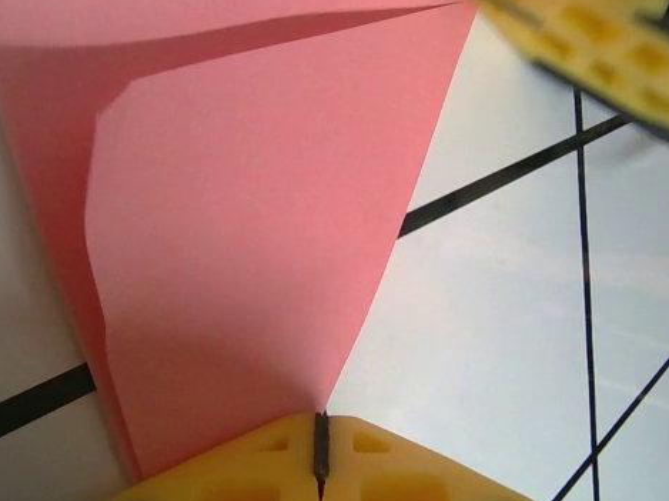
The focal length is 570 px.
Of the two, the paper sheet at pixel [244, 250] and the spot at pixel [646, 94], the one nearest the camera is the paper sheet at pixel [244, 250].
Between the spot at pixel [387, 194] and the spot at pixel [217, 296], the greater distance from the camera belongs to the spot at pixel [387, 194].
As for the spot at pixel [405, 119] and the spot at pixel [233, 493], the farther away is the spot at pixel [405, 119].
Between the spot at pixel [646, 94] and the paper sheet at pixel [244, 250], the distance is 80 mm.
The depth of the spot at pixel [177, 261] is 76 mm.
The distance from the camera to the spot at pixel [13, 357] is 64 mm.
The actual distance between the spot at pixel [233, 493] and the spot at pixel [405, 119] is close to 69 mm.
The spot at pixel [13, 357] lies at a distance from the spot at pixel [177, 261] of about 23 mm.
